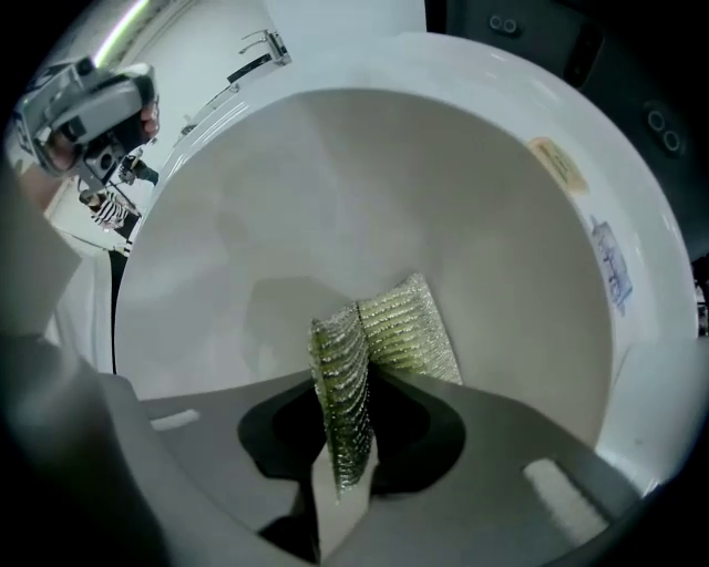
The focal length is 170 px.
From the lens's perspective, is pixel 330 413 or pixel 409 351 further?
pixel 409 351

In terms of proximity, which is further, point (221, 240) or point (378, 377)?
point (221, 240)

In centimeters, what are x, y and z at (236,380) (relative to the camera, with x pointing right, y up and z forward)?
(-10.1, -8.5, 11.3)

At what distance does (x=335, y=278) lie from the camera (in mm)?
107

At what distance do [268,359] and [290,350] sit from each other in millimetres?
22

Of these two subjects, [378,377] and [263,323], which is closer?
[378,377]

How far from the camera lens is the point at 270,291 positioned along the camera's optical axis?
0.111m

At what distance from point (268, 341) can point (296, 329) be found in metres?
0.026

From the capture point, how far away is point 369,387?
3.48 inches

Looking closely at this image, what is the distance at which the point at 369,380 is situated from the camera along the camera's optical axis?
0.294 ft

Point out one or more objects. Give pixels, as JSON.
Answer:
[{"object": "folded silver-green mesh scrubber", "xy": [381, 327]}]

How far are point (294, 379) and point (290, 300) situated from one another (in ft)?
0.168

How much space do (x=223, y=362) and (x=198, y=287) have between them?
6.8 centimetres

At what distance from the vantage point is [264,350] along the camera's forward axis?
112 millimetres

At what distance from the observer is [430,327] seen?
4.05 inches

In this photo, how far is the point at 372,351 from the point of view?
0.331ft

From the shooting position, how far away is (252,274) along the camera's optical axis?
0.113 metres

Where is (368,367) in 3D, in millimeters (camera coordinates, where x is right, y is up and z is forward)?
(8, -52, 95)
